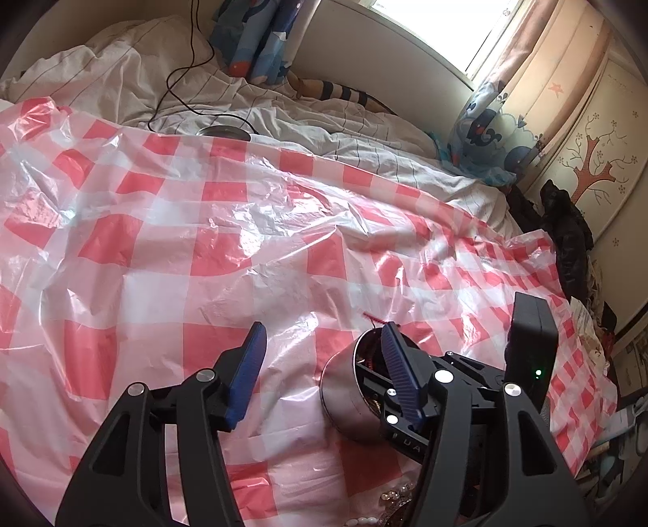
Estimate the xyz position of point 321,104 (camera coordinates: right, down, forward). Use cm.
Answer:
(-0.2, -48.0, 64.2)

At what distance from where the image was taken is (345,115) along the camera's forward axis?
65.0 cm

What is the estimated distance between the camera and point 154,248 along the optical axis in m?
0.184

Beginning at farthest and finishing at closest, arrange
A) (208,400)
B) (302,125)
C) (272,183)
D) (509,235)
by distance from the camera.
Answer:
(509,235)
(302,125)
(272,183)
(208,400)

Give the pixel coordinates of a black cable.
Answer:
(178,77)

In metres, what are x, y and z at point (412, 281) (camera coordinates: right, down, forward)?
(0.132, 0.025, 0.346)

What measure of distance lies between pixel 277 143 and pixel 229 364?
0.453m

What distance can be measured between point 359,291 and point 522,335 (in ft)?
0.674

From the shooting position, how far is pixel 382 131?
692 mm

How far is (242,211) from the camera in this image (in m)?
0.272

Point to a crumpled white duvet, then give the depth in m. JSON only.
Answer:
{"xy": [284, 114], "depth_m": 0.520}

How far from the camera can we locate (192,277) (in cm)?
19.2

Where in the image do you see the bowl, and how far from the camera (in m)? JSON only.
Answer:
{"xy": [344, 401], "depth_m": 0.163}

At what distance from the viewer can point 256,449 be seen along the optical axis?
0.137 m

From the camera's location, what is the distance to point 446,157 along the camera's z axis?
0.835m

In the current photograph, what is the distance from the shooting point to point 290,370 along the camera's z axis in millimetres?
184

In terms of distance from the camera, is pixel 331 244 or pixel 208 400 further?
pixel 331 244

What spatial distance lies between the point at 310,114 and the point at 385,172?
252 mm

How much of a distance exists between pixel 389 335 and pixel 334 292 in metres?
0.145

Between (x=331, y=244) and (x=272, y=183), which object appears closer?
(x=331, y=244)
